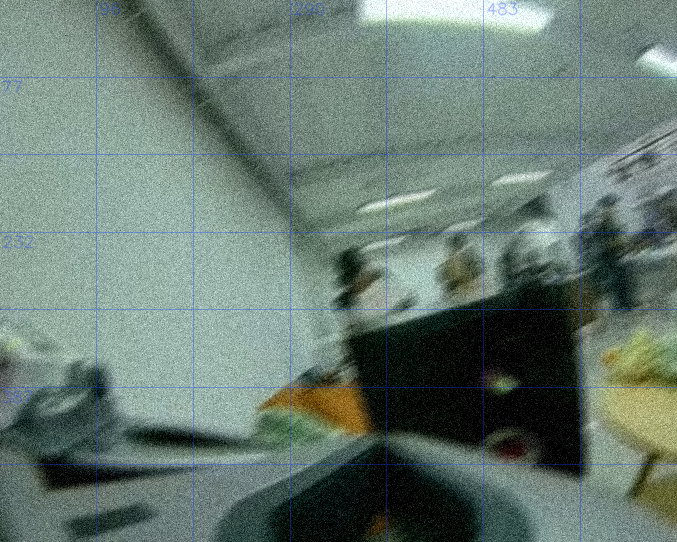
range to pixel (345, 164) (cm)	331.6
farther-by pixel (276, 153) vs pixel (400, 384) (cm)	238.5
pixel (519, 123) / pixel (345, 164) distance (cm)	240.5
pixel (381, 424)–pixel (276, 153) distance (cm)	297.8
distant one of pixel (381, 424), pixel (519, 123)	pixel (519, 123)
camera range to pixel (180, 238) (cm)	129.3
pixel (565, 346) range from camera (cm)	33.8
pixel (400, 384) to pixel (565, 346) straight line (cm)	31.7
